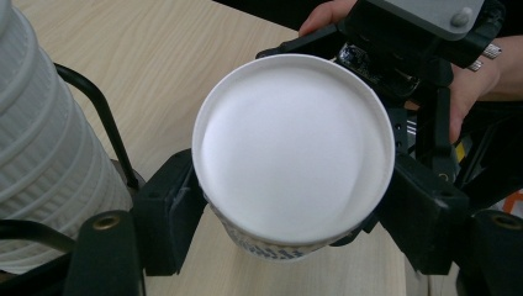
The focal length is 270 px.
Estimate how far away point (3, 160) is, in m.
0.082
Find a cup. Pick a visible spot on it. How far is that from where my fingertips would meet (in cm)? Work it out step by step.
Where the fingertips would meet: pixel (284, 165), depth ~ 11.4 cm
Cup: pixel (292, 138), depth ~ 8.0 cm
Forward = object depth - fingertip depth = 8.0 - 11.4 = -3.4 cm
Right of the fingertips ~ 0.0 cm
Down from the fingertips ~ -1.0 cm
Distance = sqrt(forward**2 + right**2 + down**2) = sqrt((-3.4)**2 + 0.0**2 + (-1.0)**2) = 3.5 cm
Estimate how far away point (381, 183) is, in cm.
6.8
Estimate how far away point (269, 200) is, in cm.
7.5
